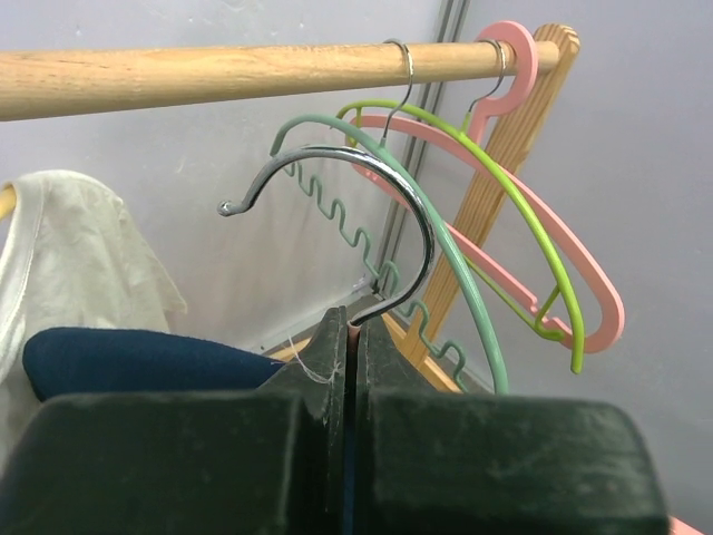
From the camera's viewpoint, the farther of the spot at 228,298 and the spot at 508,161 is the spot at 228,298.
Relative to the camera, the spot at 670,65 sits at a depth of 50.2 centimetres.
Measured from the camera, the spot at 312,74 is 26.5 centimetres away.
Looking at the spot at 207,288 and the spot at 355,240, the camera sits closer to the spot at 207,288.
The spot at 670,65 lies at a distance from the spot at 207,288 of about 65.5 centimetres.
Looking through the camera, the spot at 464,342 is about 87.5 centimetres away.
